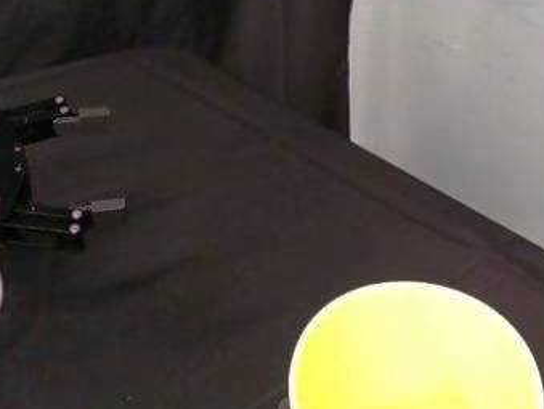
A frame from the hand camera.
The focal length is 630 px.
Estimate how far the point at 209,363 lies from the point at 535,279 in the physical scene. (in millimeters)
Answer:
229 millimetres
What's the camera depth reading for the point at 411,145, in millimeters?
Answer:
948 millimetres
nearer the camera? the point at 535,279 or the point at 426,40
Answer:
The point at 535,279
